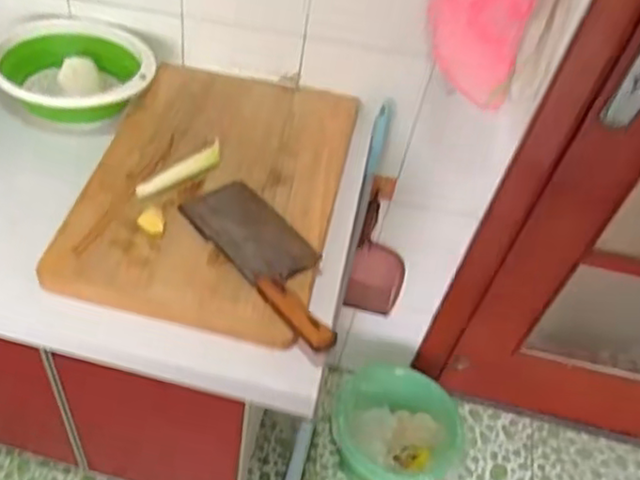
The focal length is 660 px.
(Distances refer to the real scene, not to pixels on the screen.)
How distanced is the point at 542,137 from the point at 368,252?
0.36 meters

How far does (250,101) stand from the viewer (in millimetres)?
1022

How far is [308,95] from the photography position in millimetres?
1044

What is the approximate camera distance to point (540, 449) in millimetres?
1513

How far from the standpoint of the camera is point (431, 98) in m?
1.03

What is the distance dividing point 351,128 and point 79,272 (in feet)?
1.56

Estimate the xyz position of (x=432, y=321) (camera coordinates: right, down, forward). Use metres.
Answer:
(0.222, 0.169, 1.395)

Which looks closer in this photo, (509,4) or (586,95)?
(509,4)

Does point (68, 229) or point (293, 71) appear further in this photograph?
point (293, 71)

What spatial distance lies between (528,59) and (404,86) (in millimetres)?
176

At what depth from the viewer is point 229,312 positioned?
77.8cm

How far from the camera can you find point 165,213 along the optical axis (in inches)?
33.00

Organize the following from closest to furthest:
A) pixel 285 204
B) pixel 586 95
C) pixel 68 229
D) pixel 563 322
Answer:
1. pixel 68 229
2. pixel 285 204
3. pixel 586 95
4. pixel 563 322

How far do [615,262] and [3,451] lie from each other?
4.082 feet

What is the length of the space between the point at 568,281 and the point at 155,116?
2.564 feet

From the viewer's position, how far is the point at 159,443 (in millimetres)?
1329

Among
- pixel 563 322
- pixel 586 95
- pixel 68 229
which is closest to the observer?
pixel 68 229

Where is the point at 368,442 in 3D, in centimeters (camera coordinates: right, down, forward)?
(8.9, 39.4, 128.8)

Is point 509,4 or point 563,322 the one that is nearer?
point 509,4

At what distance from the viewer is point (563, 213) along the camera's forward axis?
45.36 inches

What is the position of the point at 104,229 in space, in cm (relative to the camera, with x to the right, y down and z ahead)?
(-28.0, -1.4, 82.0)

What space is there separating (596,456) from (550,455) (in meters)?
0.09

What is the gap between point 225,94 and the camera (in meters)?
1.02
